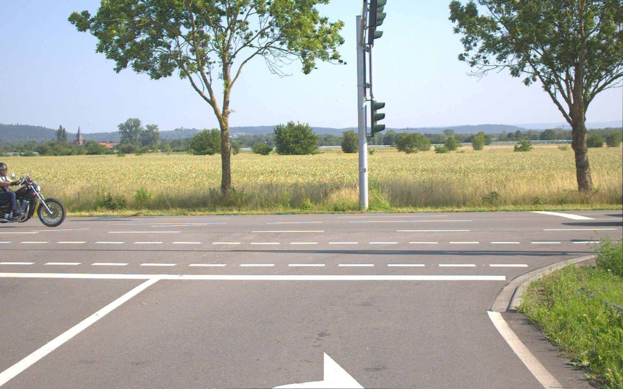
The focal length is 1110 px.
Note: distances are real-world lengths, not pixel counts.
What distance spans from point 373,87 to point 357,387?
28.0 metres

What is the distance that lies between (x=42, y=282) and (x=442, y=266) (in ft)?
17.8

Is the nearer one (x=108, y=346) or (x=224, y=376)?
(x=224, y=376)

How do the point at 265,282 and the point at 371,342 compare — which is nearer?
the point at 371,342

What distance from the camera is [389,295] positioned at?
1214 cm

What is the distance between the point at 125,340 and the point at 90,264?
262 inches

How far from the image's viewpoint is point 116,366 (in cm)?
814

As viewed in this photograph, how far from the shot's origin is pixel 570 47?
1763 inches

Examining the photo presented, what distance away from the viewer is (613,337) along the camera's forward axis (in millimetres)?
8968

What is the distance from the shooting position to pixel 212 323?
33.4 feet

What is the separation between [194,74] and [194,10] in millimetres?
3133

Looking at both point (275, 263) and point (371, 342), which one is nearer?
point (371, 342)

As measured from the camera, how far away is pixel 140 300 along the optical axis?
11762 millimetres

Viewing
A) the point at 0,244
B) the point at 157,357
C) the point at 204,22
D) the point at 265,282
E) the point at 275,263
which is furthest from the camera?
the point at 204,22

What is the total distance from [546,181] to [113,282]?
37524mm

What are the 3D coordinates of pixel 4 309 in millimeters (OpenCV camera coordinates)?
(-3061, 1187, 11148)

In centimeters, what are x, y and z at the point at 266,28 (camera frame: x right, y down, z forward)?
(-161, -608, 4196)

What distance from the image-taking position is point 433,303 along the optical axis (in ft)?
38.3

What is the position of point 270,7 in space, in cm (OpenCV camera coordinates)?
(-159, -751, 4581)

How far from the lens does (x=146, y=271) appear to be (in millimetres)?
14777

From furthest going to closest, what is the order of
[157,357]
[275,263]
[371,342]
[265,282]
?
[275,263], [265,282], [371,342], [157,357]

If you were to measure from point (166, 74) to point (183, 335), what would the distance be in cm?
3803

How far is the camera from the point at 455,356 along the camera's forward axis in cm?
869
